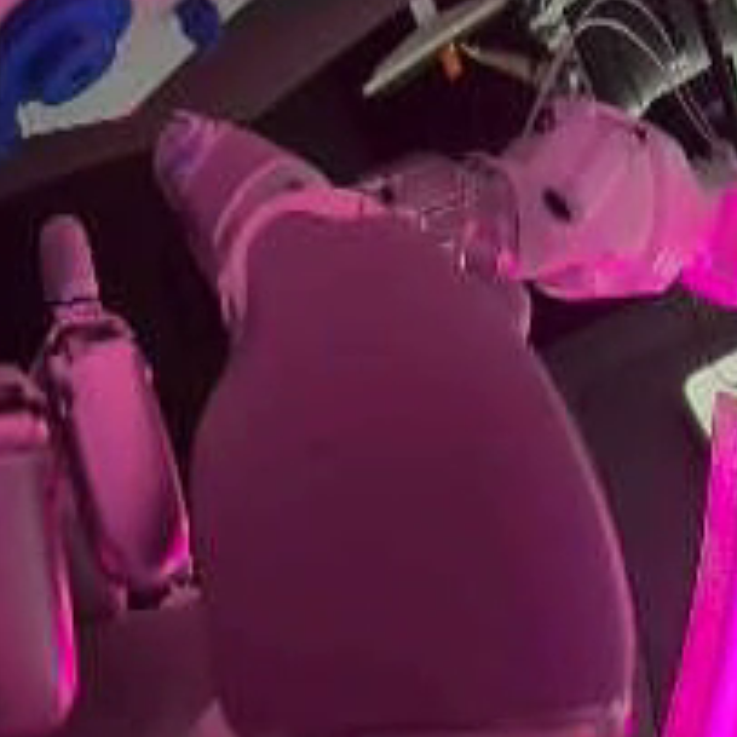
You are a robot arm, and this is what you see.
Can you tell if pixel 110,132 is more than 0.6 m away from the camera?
no
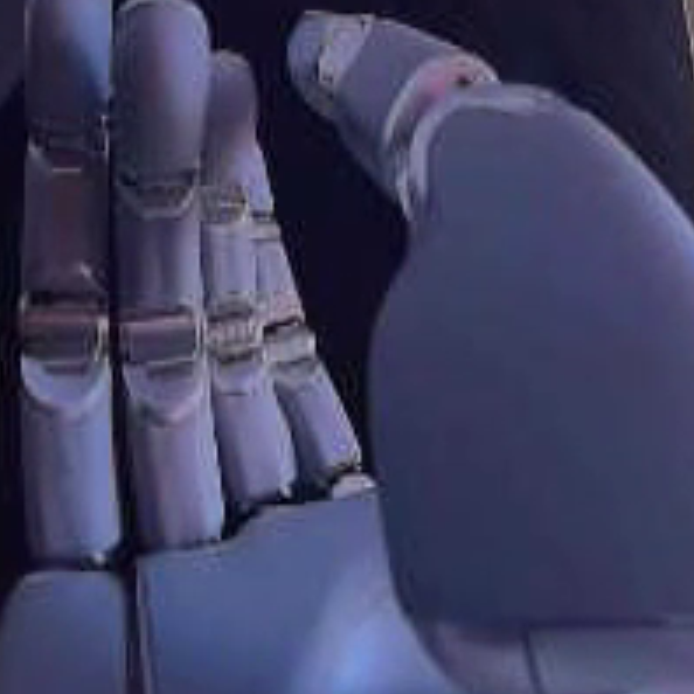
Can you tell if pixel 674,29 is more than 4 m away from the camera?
no
